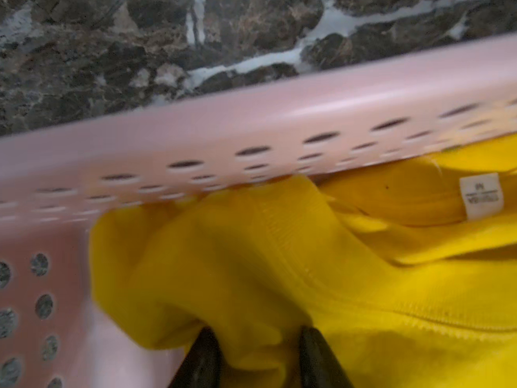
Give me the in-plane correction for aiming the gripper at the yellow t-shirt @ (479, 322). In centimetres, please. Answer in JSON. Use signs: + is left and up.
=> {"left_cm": -7.2, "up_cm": 1.2}
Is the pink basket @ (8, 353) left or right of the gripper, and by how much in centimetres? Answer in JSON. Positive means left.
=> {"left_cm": 8.1}
